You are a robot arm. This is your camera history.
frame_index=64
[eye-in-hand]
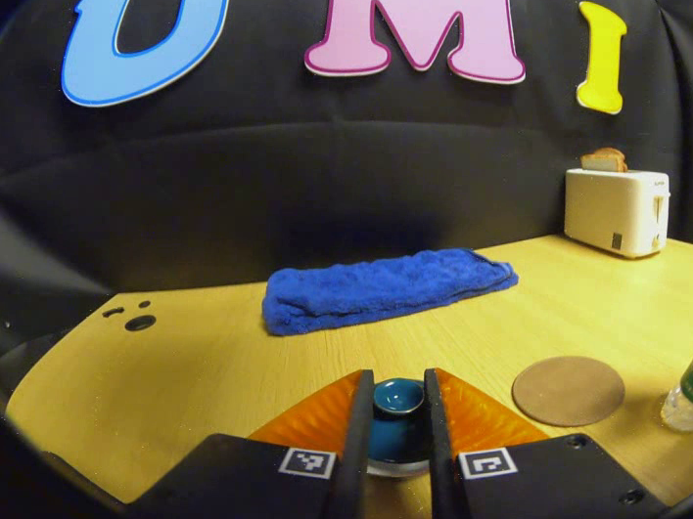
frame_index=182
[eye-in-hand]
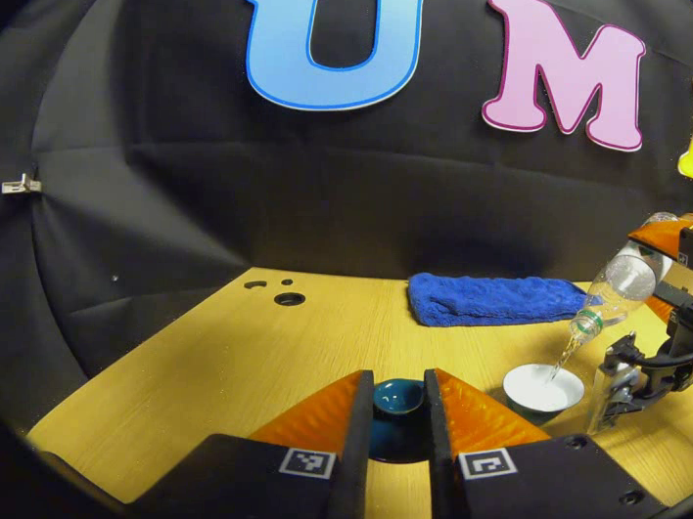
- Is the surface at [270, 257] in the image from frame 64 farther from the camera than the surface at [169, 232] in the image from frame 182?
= no
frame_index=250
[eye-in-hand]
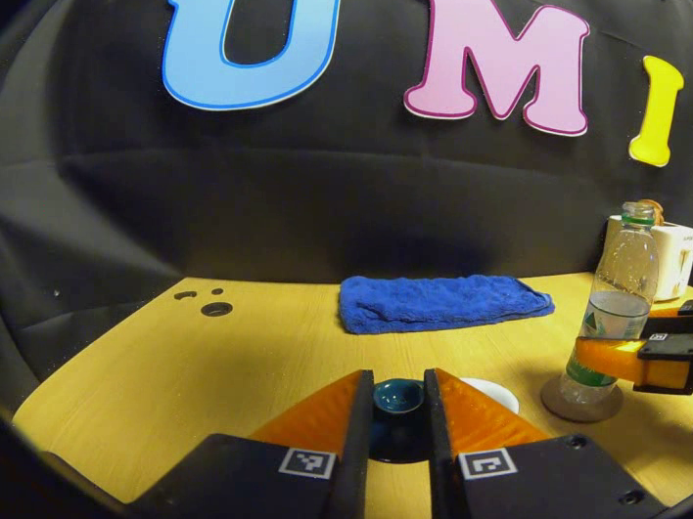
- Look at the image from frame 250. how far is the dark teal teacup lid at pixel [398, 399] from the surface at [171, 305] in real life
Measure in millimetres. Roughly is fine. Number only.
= 505
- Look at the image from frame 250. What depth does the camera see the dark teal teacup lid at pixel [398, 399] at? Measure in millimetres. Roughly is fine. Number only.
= 127
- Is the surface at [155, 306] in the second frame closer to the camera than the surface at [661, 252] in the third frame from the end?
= no
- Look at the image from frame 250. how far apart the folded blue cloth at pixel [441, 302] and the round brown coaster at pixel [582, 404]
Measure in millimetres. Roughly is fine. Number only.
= 284
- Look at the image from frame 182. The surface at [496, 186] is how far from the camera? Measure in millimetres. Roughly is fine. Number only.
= 482
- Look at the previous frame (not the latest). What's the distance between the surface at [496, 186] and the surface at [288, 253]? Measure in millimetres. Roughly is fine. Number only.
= 431
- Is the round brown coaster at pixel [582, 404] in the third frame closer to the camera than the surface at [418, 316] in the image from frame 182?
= yes
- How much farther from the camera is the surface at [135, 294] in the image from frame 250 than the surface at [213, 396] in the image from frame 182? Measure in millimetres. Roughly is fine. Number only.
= 285
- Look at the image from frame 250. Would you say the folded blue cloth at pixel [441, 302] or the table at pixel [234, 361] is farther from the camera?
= folded blue cloth
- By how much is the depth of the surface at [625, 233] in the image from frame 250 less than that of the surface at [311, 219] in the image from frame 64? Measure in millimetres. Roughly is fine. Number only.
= 271
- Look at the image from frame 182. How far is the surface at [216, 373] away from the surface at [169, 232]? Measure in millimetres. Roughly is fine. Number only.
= 395
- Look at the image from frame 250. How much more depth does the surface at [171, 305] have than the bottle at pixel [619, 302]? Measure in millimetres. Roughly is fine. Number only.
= 310
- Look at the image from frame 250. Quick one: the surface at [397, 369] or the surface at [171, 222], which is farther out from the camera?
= surface at [171, 222]
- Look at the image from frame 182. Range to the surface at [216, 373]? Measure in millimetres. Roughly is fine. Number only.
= 328
